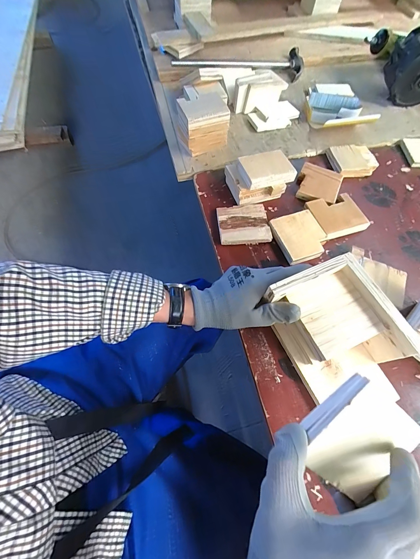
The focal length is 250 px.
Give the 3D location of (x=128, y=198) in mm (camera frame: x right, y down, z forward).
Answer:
(-437, -435, 1334)

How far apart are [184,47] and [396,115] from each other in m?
0.56

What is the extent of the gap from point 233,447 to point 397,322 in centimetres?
47.0

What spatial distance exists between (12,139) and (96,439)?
1.22m

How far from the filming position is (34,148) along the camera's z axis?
3.892 feet

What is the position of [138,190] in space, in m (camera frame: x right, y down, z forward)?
(-0.381, -0.477, 1.328)

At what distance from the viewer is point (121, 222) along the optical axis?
4.449 feet

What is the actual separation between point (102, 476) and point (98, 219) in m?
1.21

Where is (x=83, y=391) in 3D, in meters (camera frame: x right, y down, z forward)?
(-0.206, 0.182, 0.405)

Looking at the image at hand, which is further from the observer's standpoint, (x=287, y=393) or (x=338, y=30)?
(x=338, y=30)

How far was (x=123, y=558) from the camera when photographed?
333 millimetres

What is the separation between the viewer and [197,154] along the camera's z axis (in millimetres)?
542

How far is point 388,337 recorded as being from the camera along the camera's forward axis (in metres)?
0.31

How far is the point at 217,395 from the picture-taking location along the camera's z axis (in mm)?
916

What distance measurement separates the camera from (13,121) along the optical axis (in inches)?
39.80

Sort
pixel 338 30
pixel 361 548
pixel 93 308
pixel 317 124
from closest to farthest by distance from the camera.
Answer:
pixel 361 548, pixel 93 308, pixel 317 124, pixel 338 30

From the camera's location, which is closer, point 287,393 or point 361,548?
point 361,548

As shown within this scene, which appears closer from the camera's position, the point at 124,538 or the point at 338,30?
the point at 124,538

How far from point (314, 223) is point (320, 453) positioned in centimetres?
36.3

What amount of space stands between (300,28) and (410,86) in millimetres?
375

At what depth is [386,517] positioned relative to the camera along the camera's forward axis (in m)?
0.17

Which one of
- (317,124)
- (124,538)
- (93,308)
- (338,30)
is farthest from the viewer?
(338,30)

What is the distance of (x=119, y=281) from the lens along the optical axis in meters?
0.32
